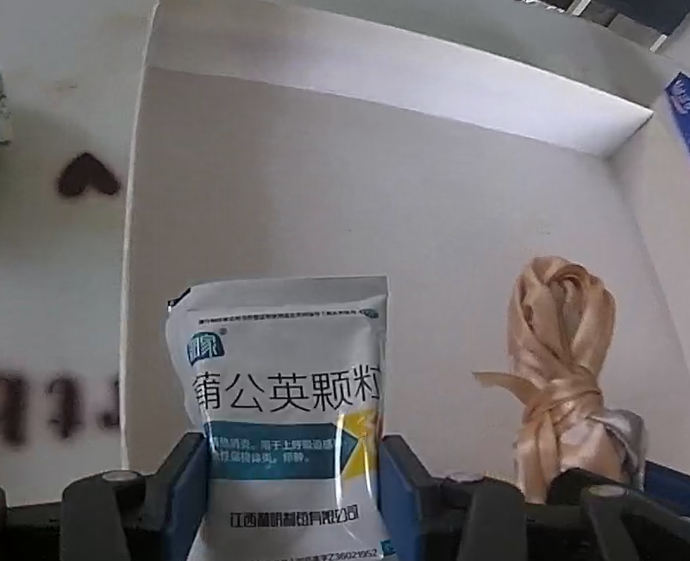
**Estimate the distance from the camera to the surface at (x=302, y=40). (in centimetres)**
30.9 cm, roughly.

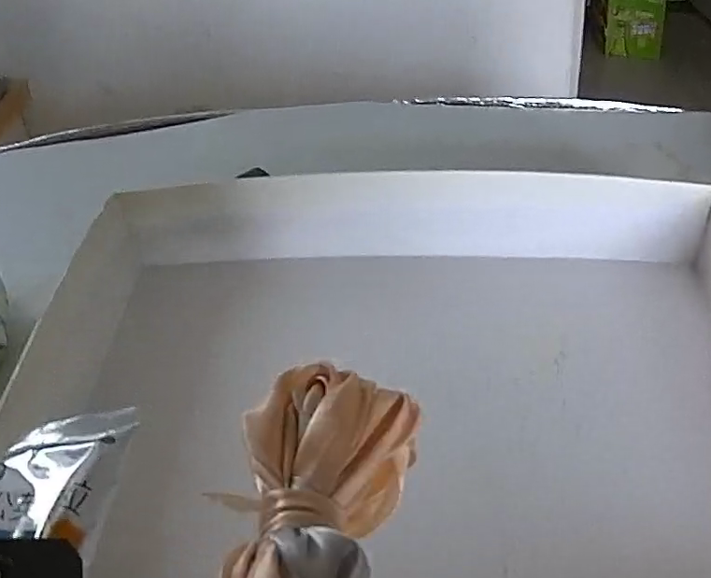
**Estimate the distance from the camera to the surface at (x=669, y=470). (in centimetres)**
26.3 cm, roughly.

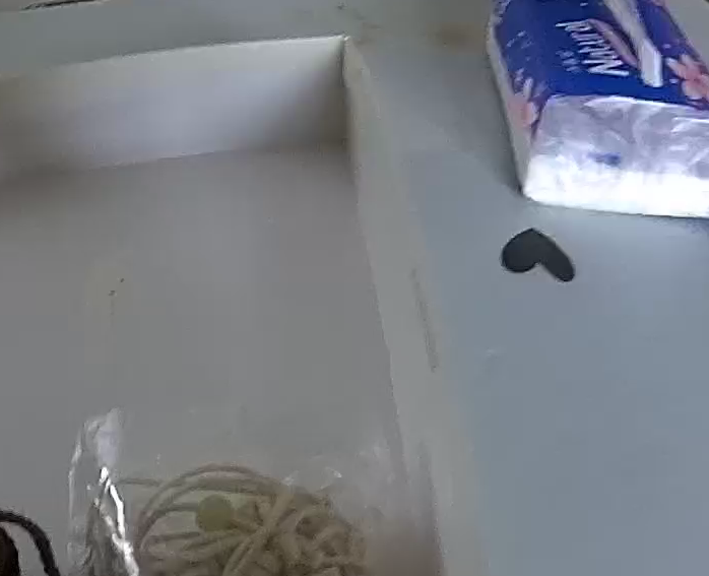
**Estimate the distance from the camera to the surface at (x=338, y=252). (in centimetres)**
27.5 cm, roughly.

